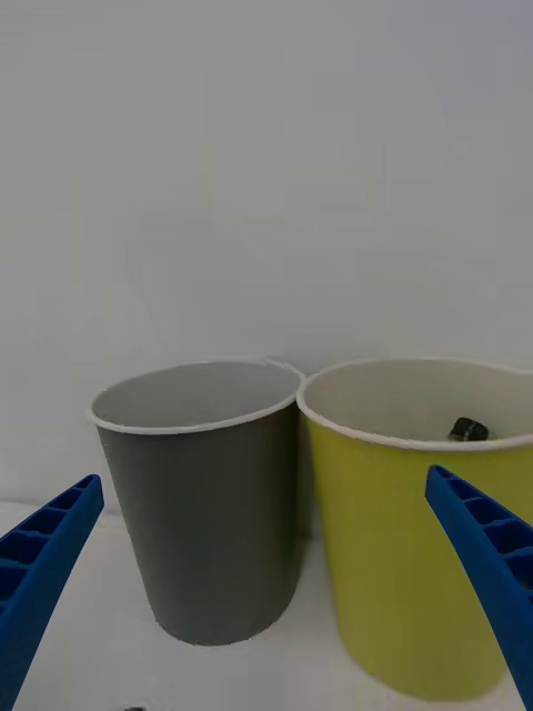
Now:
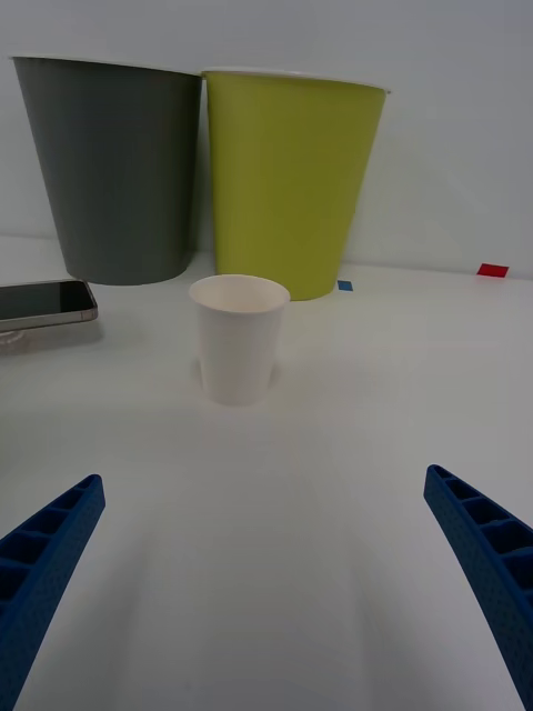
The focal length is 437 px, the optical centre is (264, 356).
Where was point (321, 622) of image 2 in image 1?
out of view
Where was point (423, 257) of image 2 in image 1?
out of view
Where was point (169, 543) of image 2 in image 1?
out of view
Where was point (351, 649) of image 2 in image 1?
out of view
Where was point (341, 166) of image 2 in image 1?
hidden
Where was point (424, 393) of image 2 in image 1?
out of view
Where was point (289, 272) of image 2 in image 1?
[442, 665]
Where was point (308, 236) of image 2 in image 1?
[467, 621]
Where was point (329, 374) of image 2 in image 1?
out of view
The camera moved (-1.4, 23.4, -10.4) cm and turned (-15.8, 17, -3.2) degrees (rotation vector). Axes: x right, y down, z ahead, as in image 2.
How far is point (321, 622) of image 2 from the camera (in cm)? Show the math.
In image 1: out of view, so can't triangulate
Depth by eye ≈ 19.5 cm
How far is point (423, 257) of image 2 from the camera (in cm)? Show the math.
In image 1: out of view, so can't triangulate
Depth by eye ≈ 67.1 cm
